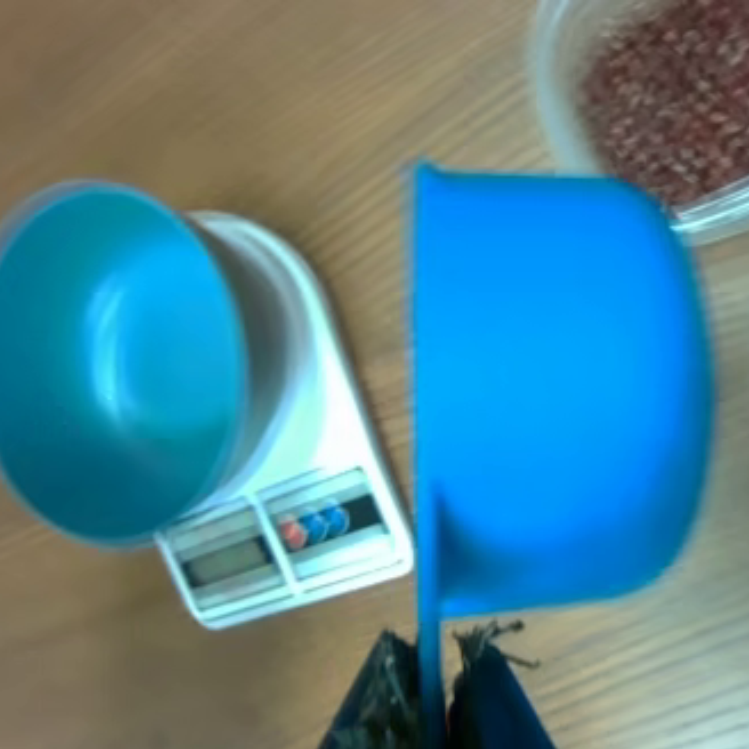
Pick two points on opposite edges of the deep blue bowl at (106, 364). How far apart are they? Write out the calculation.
True size ≈ 16.3 cm
Opposite edges: (7, 219), (198, 498)
Size in pixels = √((198 − 7)² + (498 − 219)²) = 338 px
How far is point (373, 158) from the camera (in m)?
0.396
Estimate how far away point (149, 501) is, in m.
0.380
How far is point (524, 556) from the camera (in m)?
0.106
